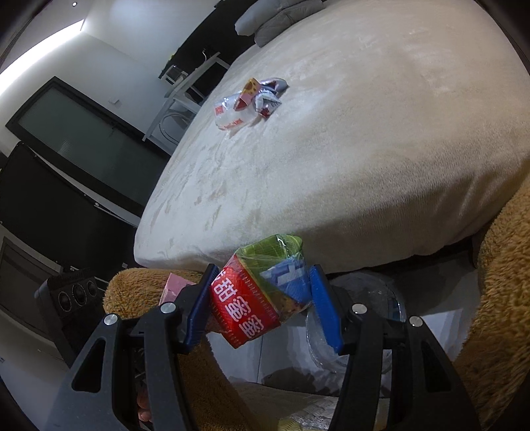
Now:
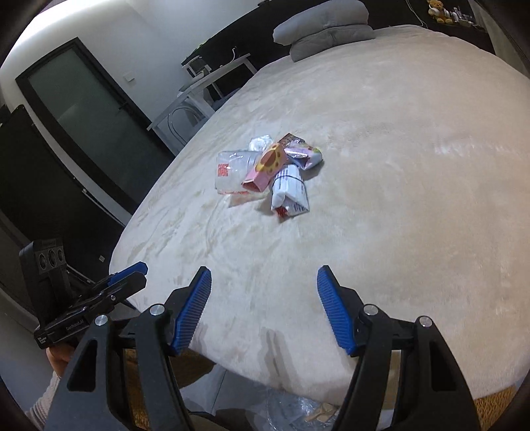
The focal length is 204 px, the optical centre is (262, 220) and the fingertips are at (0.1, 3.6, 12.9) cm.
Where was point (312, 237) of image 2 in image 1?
[286, 111]
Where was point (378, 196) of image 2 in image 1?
[323, 79]
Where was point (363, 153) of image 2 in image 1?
[314, 72]
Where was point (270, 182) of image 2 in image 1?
[252, 99]
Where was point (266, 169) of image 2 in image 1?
[247, 91]
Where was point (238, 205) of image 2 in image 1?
[236, 133]
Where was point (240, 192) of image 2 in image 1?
[235, 122]
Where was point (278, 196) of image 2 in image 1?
[259, 100]
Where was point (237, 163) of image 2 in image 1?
[228, 103]
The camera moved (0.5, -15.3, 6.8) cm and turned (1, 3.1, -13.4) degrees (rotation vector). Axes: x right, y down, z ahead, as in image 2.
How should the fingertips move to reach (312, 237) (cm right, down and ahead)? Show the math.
Match in image 1: (286, 111)
Lens distortion: too large to triangulate
Depth ≈ 19.7 cm
Right of the camera = (x - centre x) · depth / focal length = (312 - 262) · 19.7 / 204 = 4.8 cm
Down from the camera = (y - centre y) · depth / focal length = (237 - 220) · 19.7 / 204 = 1.6 cm
From the fingertips = (right, down, depth) - fingertips = (4.8, 1.6, 19.7) - (0.1, 3.6, 12.9) = (4.7, -2.0, 6.8) cm
If I closed now, would that point be between the fingertips? no
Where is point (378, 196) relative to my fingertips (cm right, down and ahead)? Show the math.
Match in image 1: (323, 79)
Lens distortion: too large to triangulate
Depth ≈ 17.9 cm
Right of the camera ≈ 11.6 cm
Down from the camera ≈ -2.4 cm
From the fingertips = (right, down, depth) - fingertips = (11.6, -2.4, 17.9) - (0.1, 3.6, 12.9) = (11.5, -6.0, 5.0) cm
If I closed now, would that point be between the fingertips? no
